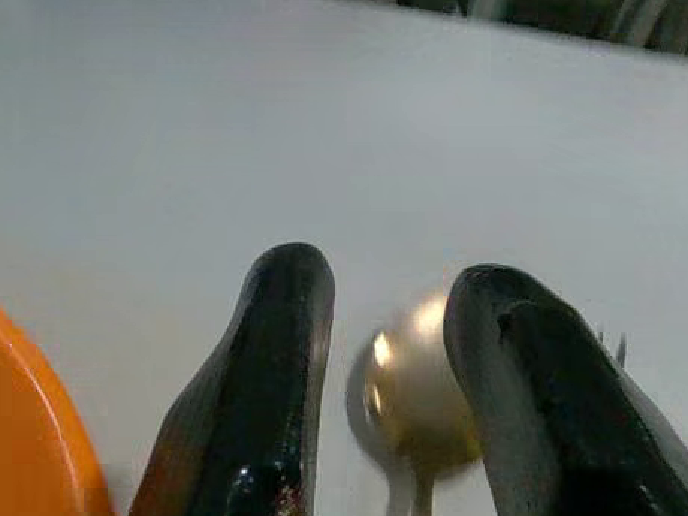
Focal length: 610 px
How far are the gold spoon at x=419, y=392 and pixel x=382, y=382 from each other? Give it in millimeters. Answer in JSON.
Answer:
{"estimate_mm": 11}
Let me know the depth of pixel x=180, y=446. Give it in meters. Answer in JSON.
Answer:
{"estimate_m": 0.064}
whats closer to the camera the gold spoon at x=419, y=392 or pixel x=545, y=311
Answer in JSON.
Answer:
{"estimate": "pixel x=545, y=311"}
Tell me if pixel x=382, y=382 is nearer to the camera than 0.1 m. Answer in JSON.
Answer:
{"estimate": false}
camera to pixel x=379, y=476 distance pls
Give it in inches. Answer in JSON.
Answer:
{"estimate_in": 5.8}
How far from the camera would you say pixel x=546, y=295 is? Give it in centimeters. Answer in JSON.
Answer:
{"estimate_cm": 8.6}
